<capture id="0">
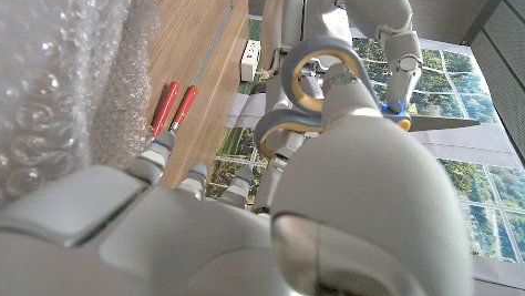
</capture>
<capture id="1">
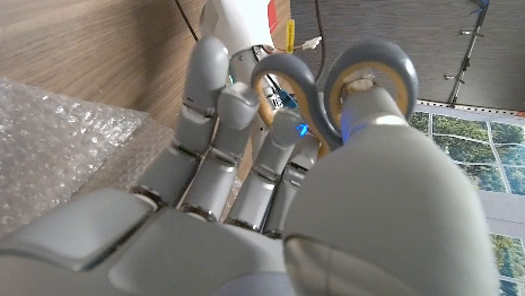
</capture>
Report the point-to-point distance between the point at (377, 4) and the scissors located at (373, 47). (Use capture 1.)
Around 2.026 m

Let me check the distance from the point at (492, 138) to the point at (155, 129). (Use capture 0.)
Around 0.854 m

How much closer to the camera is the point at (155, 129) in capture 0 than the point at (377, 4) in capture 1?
1.408 m

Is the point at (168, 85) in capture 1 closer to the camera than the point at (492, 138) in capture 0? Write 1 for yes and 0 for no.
1

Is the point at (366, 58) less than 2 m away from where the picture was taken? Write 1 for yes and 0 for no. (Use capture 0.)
1

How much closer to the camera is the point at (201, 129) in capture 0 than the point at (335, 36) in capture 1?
1.395 m

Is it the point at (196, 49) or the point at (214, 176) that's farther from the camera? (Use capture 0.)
The point at (214, 176)

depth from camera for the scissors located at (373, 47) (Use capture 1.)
Around 0.089 m

